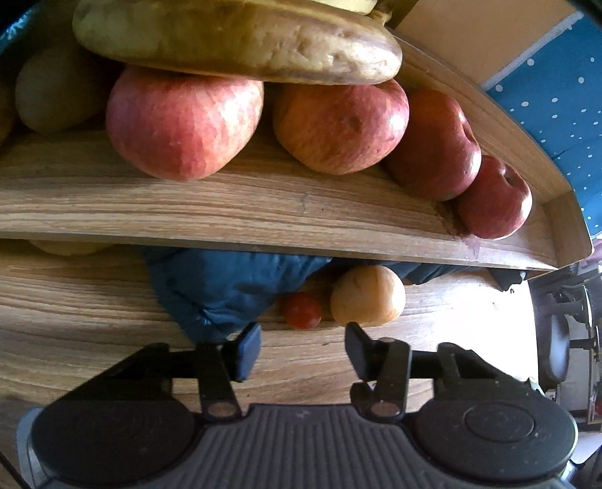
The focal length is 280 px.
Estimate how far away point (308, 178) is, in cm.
14.1
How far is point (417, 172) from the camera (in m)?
0.146
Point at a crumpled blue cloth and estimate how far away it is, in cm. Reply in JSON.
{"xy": [222, 286], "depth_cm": 14.1}
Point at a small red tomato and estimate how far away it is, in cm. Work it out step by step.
Pixel: (303, 310)
Opposite edges: (285, 301), (319, 322)
Size in the image = √((319 − 285)² + (322 − 301)²) = 40 px
True size ≈ 2.6 cm
Depth = focal length × true size / size in the image = 280 × 2.6 / 40 = 18.2 cm
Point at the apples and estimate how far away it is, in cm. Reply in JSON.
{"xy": [184, 120], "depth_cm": 7.4}
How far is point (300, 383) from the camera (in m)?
0.176
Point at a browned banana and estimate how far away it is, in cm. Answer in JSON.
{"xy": [241, 38], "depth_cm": 5.2}
